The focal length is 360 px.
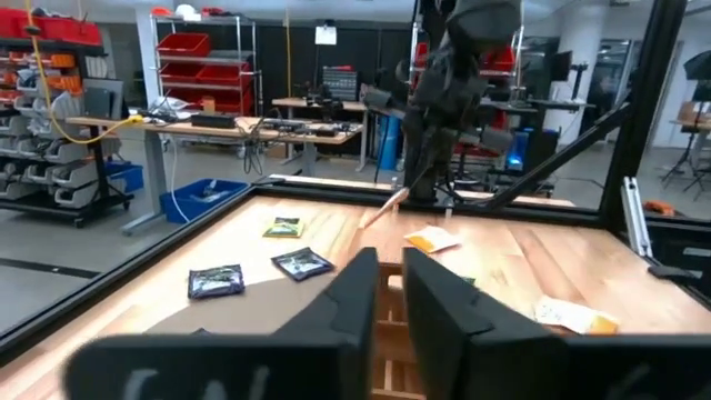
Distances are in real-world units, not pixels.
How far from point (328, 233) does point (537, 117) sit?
3552 mm

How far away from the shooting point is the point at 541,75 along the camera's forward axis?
3.917 metres

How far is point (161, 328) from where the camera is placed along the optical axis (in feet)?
1.208

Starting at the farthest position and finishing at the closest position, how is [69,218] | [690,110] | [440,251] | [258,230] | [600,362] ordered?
[690,110] > [69,218] > [258,230] > [440,251] > [600,362]

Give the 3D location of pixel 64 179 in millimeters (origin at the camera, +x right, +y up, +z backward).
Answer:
(-2031, 164, -2462)

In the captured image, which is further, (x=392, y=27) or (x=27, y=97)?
(x=392, y=27)

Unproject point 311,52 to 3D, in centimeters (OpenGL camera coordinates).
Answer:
(-58.9, 189.2, -451.1)

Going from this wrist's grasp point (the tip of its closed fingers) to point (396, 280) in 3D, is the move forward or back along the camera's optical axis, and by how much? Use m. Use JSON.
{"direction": "forward", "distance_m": 0.290}

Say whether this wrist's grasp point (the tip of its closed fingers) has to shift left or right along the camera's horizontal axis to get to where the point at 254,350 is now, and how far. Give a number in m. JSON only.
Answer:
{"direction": "left", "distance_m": 0.020}

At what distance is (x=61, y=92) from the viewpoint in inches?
89.95

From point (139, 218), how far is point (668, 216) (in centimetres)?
307.2

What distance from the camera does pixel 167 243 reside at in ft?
1.701

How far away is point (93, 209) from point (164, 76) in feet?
8.171

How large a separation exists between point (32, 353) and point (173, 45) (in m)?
5.047

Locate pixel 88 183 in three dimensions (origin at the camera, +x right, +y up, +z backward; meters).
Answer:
(-1.969, 0.141, -2.595)

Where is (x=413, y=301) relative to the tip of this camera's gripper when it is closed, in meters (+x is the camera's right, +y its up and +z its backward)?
(0.004, -0.006, 0.018)

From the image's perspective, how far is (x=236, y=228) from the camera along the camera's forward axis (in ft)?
2.036

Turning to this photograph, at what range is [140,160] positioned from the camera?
11.381 feet

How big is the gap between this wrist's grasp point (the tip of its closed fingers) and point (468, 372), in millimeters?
51

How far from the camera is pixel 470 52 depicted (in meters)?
0.368

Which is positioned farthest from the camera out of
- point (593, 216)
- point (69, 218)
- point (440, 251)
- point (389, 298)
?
point (69, 218)

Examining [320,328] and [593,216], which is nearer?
[320,328]

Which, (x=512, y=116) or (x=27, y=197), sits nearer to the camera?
(x=27, y=197)

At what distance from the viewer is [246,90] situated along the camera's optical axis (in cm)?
434.2

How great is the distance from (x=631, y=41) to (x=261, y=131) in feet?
14.667

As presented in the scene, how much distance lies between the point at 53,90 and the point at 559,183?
13.988 ft

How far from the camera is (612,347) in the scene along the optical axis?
35 mm
